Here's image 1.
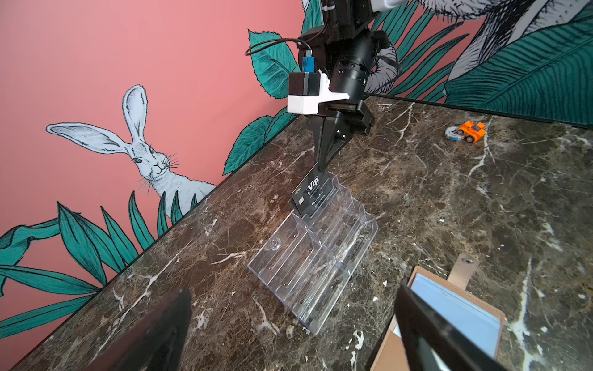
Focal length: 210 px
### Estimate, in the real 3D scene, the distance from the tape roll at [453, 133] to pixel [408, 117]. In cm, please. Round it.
11 cm

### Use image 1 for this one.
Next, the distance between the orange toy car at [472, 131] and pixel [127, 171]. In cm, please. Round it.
74 cm

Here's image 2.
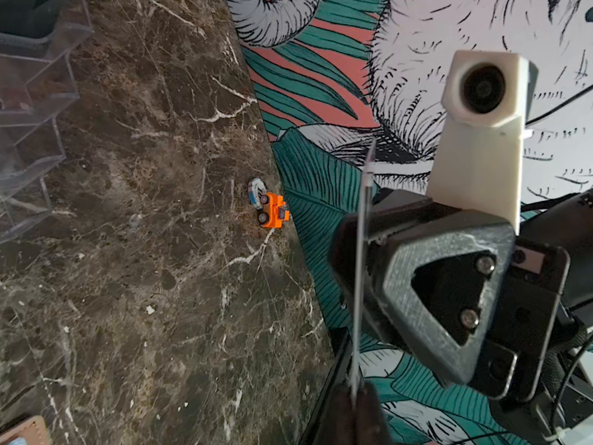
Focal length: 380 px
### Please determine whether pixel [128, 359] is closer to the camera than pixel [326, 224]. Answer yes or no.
yes

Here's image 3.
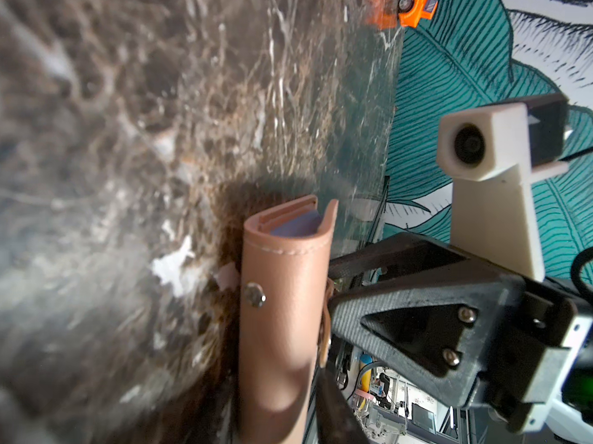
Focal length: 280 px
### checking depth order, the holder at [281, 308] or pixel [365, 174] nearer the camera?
the holder at [281, 308]

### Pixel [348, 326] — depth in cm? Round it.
13 cm

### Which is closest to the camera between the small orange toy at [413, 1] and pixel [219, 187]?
pixel [219, 187]

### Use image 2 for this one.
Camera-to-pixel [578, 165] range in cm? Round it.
52 cm

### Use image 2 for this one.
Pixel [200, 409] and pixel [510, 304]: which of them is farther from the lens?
pixel [200, 409]

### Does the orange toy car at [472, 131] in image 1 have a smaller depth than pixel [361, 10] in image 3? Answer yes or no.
no

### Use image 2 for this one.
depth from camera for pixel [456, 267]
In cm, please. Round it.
15 cm

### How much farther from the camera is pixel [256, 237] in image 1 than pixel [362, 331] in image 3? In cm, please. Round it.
30 cm

